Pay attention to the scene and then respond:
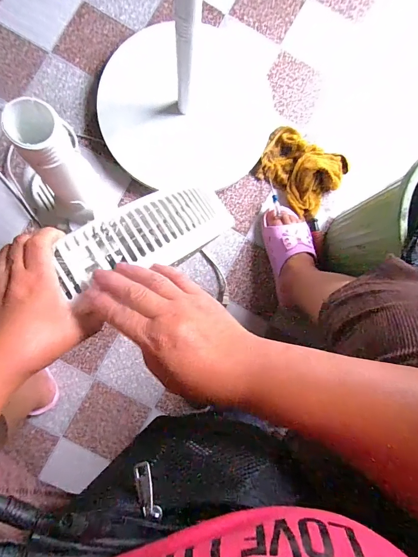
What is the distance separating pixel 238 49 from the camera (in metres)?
0.705

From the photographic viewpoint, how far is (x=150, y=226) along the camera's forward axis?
335mm

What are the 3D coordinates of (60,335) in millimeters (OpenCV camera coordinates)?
(-133, 51, 289)

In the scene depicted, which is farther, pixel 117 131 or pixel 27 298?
pixel 117 131

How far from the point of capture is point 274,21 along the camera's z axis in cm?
72.0

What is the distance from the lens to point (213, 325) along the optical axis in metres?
0.263

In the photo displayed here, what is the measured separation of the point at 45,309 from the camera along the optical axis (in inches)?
11.01

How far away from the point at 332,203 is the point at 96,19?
654 mm

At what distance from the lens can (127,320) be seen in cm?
26.4

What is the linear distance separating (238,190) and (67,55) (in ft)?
1.529

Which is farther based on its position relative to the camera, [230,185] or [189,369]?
[230,185]

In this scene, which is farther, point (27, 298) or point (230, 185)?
point (230, 185)

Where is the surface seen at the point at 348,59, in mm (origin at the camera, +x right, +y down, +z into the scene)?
(319, -503, 735)

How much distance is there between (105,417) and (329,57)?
0.943m

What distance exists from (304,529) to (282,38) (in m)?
0.884

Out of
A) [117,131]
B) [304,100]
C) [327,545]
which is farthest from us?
[304,100]

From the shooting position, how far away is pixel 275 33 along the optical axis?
723 mm

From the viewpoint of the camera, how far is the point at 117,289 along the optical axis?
0.901 ft

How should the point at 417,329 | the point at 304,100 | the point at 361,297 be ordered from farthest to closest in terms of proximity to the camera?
the point at 304,100 > the point at 361,297 > the point at 417,329

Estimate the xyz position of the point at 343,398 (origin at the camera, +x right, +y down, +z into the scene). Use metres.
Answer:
(0.105, 0.094, 0.252)

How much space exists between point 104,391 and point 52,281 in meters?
0.475

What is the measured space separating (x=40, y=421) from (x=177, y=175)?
0.587 m

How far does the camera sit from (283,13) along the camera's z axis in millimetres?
721
